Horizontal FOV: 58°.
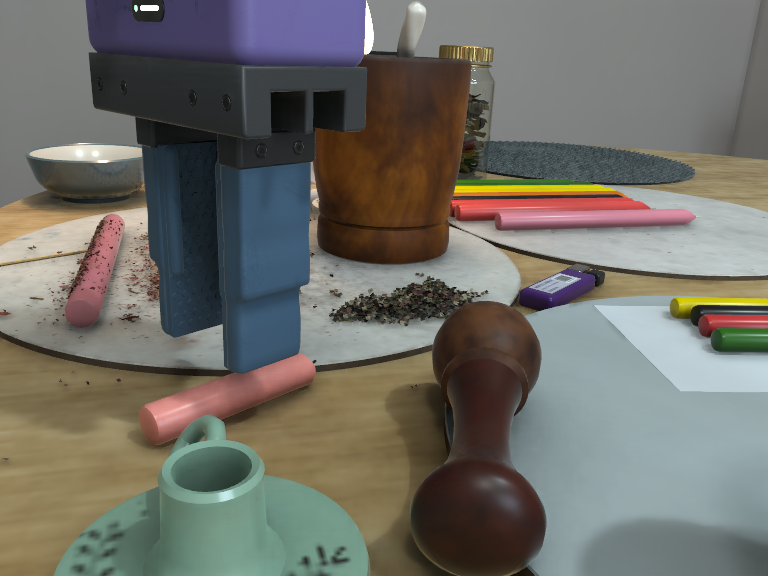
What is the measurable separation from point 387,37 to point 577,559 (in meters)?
2.429

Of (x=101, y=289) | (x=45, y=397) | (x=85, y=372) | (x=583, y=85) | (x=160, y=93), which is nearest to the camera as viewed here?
(x=160, y=93)

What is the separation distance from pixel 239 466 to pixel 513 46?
2.613m

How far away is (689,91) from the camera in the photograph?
9.309 ft

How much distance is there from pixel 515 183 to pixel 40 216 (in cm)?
43.4

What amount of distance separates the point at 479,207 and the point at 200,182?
36.0cm

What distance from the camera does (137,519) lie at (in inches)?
7.93

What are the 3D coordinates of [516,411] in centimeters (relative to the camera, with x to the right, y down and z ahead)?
(4.8, 4.5, 25.3)

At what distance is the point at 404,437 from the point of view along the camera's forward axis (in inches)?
10.46

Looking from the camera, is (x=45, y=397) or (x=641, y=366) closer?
(x=45, y=397)

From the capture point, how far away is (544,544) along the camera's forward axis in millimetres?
202

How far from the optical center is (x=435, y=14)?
8.036 ft

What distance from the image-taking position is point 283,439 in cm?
26.1

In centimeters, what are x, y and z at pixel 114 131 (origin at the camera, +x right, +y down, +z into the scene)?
(-88.9, -51.6, 228.3)

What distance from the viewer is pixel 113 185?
597 millimetres

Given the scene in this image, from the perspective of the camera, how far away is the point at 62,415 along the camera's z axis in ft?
0.886

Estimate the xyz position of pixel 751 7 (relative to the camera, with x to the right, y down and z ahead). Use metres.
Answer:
(1.482, -1.131, 2.791)

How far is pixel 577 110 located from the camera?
272.5cm

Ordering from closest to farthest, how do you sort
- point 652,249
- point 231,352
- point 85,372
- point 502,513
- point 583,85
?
point 502,513 < point 231,352 < point 85,372 < point 652,249 < point 583,85

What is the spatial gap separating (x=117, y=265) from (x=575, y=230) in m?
0.359

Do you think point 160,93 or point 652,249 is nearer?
point 160,93

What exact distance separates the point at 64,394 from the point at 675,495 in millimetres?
236
